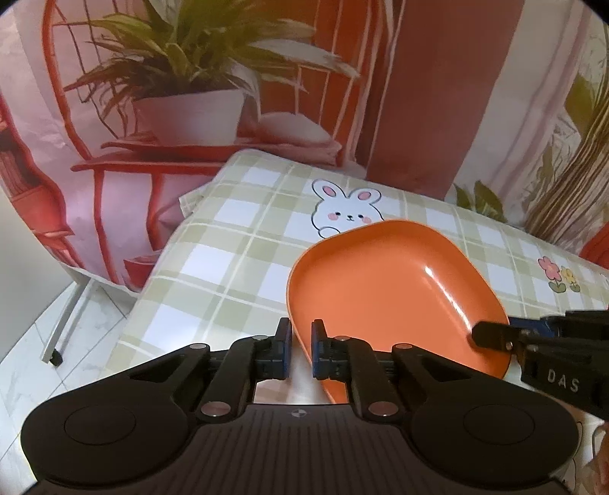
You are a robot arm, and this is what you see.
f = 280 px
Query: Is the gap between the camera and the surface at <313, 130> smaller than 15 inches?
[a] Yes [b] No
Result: a
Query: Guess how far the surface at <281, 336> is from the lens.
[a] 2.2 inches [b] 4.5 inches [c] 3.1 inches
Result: b
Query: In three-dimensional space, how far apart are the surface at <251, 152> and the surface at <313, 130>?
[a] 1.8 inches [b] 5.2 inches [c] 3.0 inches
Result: c
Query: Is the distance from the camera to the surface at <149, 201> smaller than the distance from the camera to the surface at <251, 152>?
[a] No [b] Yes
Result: a
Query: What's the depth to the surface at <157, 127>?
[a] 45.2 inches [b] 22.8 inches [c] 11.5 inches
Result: c
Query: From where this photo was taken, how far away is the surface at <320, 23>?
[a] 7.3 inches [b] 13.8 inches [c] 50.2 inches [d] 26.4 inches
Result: a
